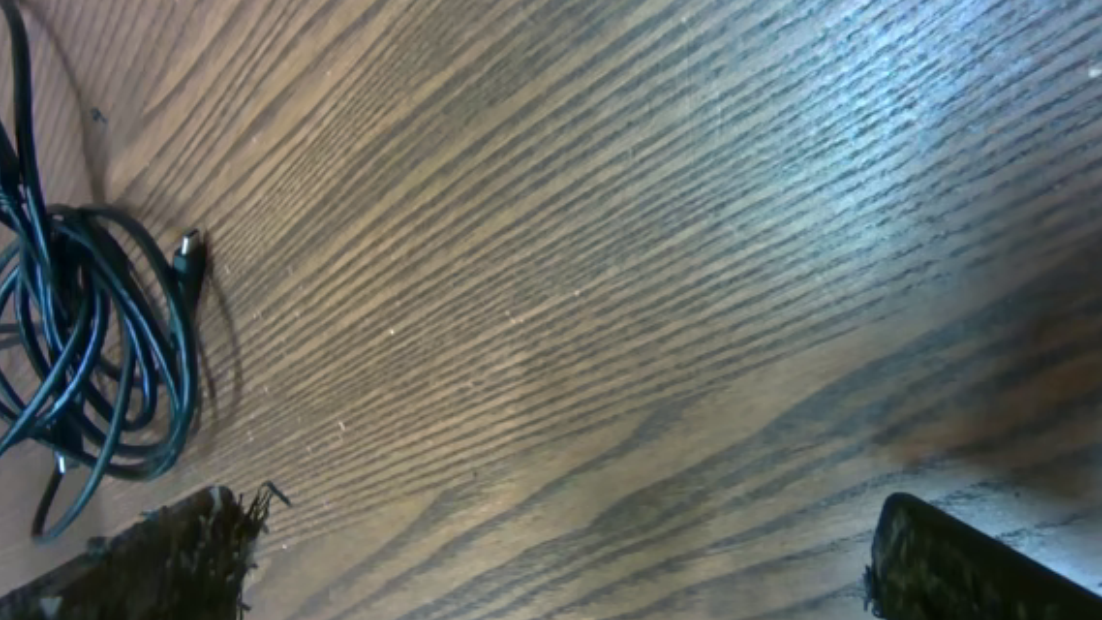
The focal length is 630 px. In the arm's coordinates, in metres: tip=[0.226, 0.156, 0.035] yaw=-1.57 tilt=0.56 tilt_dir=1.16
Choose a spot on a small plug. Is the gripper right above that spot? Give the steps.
Small plug: at (192, 250)
Where the gripper would land: (681, 417)
Gap right in the picture ≈ -0.182 m
Gap up in the picture ≈ 0.021 m
Picture right, in the arm's axes = (cos(yaw), sin(yaw)) = (cos(-1.57), sin(-1.57)) = (0.001, -1.000)
Picture up, in the arm's axes = (-sin(yaw), cos(yaw)) = (1.000, 0.001)
Move = gap right × picture right + gap up × picture up = -0.182 × (0.001, -1.000) + 0.021 × (1.000, 0.001) = (0.021, 0.182) m
Goal = tip + move = (0.226, 0.156) + (0.021, 0.182) = (0.247, 0.338) m
Distance to move = √(0.021² + 0.182²) = 0.183 m
Lined up (within 0.02 m)? 0.183 ≥ 0.02, so no
